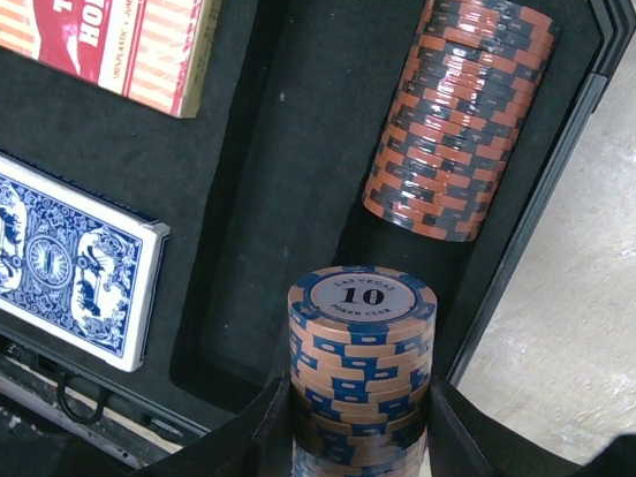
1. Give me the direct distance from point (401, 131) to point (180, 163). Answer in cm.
My estimate is 8.4 centimetres.
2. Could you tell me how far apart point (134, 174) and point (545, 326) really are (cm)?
They're about 17.8 centimetres apart.
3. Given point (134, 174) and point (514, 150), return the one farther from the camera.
Point (134, 174) is further away.
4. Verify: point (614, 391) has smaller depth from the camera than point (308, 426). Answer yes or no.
no
